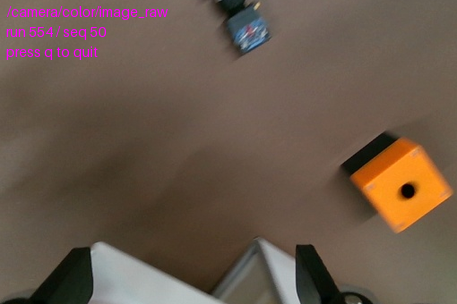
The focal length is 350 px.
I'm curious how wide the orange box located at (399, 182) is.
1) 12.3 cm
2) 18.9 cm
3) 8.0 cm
3) 8.0 cm
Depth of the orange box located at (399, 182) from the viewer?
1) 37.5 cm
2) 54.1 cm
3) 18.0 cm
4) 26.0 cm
1) 37.5 cm
